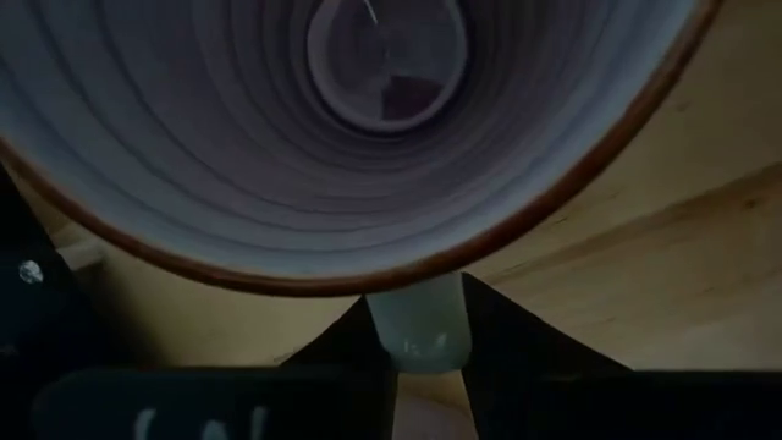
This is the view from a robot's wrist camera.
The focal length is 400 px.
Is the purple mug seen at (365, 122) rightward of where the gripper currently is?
No
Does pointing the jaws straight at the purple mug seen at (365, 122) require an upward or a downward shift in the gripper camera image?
In the picture, up.
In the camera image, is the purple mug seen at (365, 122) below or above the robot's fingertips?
The purple mug seen at (365, 122) appears above the robot's fingertips in the camera image.
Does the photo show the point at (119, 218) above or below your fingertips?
The point at (119, 218) appears above the fingertips in the photo.
